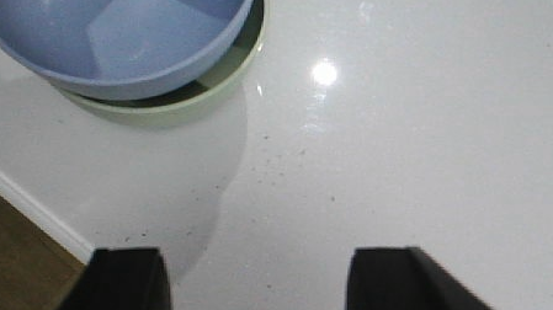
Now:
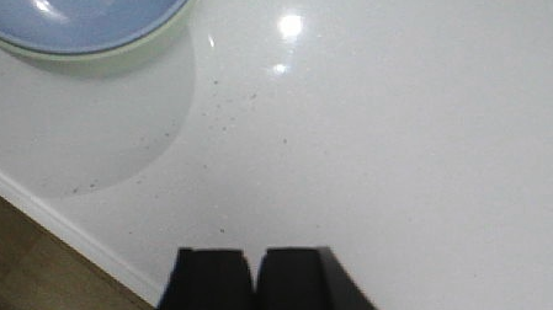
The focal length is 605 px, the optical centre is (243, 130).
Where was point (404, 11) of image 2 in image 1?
[452, 74]
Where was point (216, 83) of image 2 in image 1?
[265, 138]
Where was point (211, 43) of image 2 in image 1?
[262, 100]
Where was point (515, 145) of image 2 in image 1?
out of view
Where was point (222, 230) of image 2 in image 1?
[269, 286]
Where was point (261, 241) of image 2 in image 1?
[310, 299]
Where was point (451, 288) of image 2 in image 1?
out of view
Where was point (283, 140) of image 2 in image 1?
[331, 198]
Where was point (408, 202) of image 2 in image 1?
[456, 266]
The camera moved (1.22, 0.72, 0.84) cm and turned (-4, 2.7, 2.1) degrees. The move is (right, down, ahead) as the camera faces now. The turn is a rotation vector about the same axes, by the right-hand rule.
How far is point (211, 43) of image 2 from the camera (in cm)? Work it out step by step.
Match in image 1: (262, 100)
Lens distortion: small
Corrected for the turn = (262, 100) rotated by (4, -2.7, -2.1) degrees = (232, 57)
Shift in x = 232 - 211 = 21 px
Pixels from centre = 232 - 243 = -11 px
Depth = (focal length × move right - pixels from centre × move ahead) / shift = (605 × 1.22 - (-11) × 0.84) / 21 = (738.1 - (-9.24)) / 21 = 747.34 / 21 = 35.6 cm
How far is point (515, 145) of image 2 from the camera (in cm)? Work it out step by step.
Match in image 1: out of view, so can't triangulate
Estimated depth ≈ 34.4 cm
